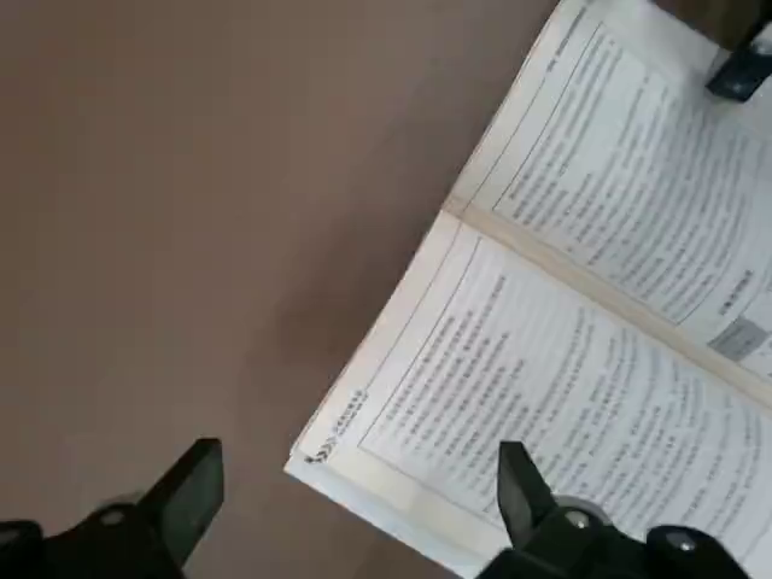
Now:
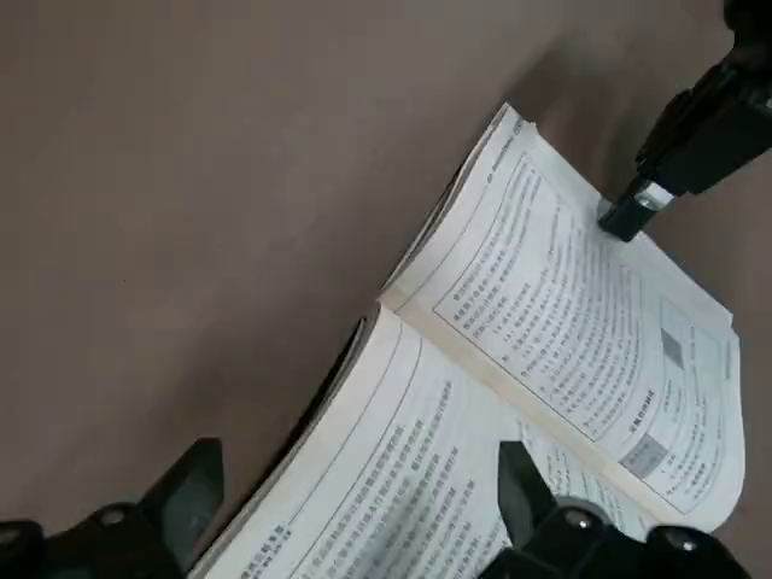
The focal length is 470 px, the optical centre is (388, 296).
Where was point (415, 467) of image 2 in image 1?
[467, 349]
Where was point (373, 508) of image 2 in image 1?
[430, 380]
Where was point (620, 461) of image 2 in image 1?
[707, 343]
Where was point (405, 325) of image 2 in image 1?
[465, 227]
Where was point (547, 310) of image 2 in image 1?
[614, 198]
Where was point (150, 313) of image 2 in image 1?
[259, 239]
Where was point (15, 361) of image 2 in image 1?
[181, 282]
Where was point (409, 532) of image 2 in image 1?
[464, 399]
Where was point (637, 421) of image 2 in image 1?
[729, 304]
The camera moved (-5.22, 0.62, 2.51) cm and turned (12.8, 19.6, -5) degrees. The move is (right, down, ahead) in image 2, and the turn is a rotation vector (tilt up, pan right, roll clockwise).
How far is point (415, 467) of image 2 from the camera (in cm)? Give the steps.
Same point in image 1: (467, 349)
Lens distortion: small
Corrected for the turn = (467, 349) rotated by (-12.8, -19.6, 5) degrees = (294, 461)
Parallax in x = 294 - 415 = -121 px
Pixels from centre = 294 - 388 = -94 px
Depth = (focal length × move right - pixels from centre × move ahead) / parallax = (470 × (-5.22) - (-94) × 2.51) / (-121) = (-2453.4 - (-235.94)) / (-121) = -2217.46 / (-121) = 18.3 cm
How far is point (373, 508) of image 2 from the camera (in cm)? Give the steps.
Same point in image 1: (430, 380)
Lens distortion: small
Corrected for the turn = (430, 380) rotated by (-12.8, -19.6, 5) degrees = (250, 497)
Parallax in x = 250 - 373 = -123 px
Pixels from centre = 250 - 388 = -138 px
Depth = (focal length × move right - pixels from centre × move ahead) / parallax = (470 × (-5.22) - (-138) × 2.51) / (-123) = (-2453.4 - (-346.38)) / (-123) = -2107.02 / (-123) = 17.1 cm
